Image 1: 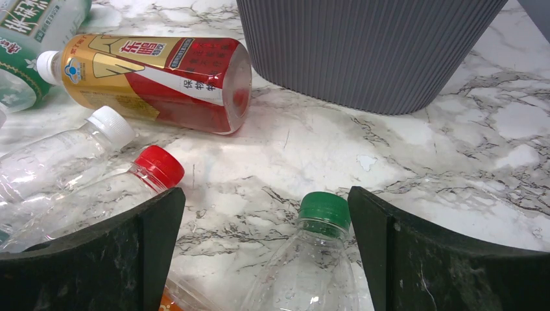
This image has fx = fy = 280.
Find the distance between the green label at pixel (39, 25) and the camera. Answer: approx. 10.3 inches
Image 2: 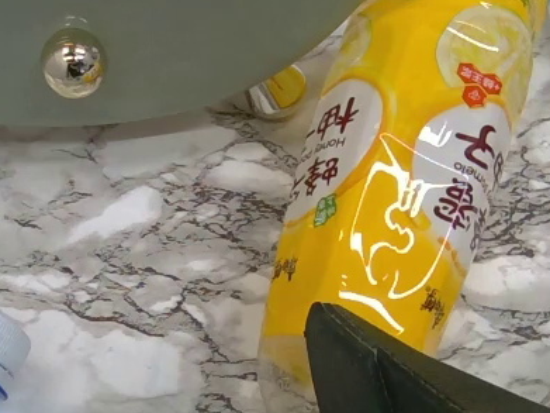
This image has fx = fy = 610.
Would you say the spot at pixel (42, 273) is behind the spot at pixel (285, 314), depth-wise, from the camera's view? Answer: yes
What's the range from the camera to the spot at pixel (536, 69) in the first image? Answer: approx. 11.0 inches
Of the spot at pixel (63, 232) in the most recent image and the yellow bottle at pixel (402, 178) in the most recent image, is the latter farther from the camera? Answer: no
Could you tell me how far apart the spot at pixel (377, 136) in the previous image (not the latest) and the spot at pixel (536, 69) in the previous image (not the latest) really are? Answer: approx. 7.5 inches
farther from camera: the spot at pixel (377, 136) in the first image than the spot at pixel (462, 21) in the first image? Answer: yes
